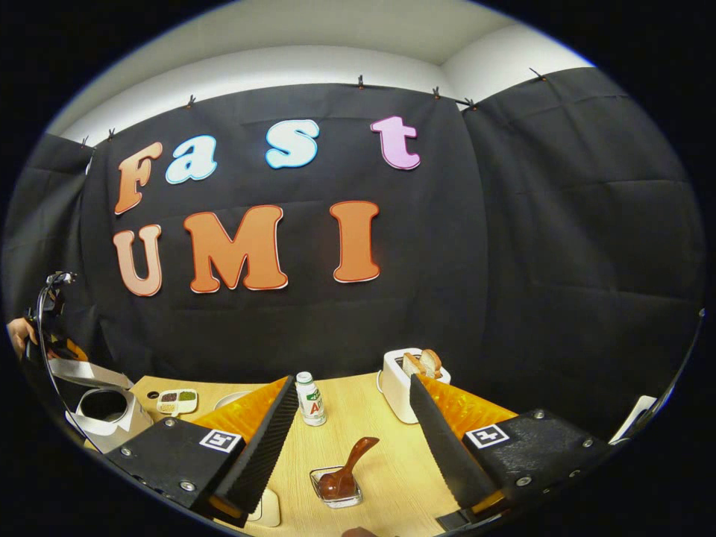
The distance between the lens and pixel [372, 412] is 0.557 meters.
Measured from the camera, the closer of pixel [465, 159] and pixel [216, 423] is pixel [216, 423].
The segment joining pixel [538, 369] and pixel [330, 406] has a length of 0.748 meters.
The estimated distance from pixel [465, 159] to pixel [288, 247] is 0.857 meters.
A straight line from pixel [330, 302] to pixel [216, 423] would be 0.750 meters long.
